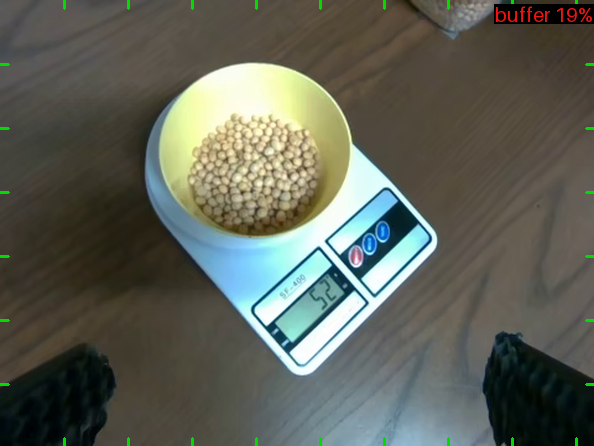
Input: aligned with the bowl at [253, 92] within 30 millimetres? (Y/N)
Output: N.
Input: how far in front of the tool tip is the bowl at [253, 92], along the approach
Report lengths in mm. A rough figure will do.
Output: 223 millimetres.
